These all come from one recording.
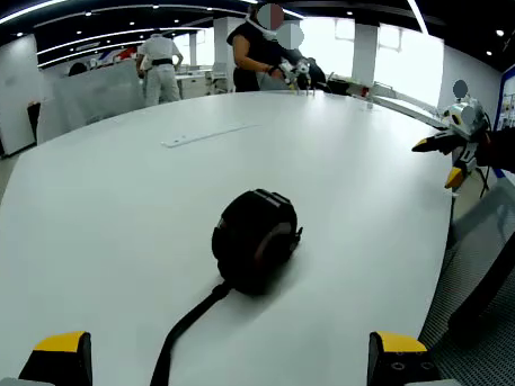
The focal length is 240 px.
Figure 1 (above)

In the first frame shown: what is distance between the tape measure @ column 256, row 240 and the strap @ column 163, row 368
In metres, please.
0.134 m
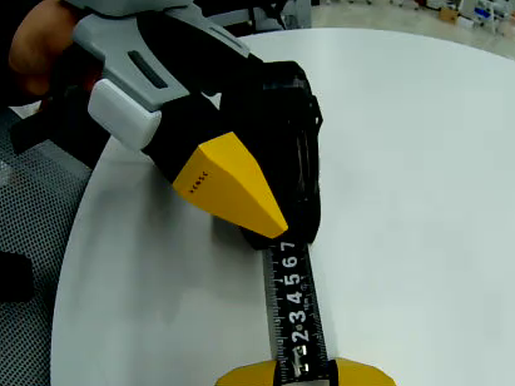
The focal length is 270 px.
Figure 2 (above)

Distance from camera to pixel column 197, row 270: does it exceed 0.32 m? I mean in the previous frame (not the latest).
nope
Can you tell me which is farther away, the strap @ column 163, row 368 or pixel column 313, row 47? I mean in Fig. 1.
pixel column 313, row 47
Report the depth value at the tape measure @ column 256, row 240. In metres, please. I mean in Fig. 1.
0.192 m
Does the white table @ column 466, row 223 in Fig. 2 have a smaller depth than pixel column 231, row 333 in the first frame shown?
yep
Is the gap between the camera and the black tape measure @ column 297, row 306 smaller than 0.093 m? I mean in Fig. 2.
nope
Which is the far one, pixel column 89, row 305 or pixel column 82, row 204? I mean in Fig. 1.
pixel column 82, row 204
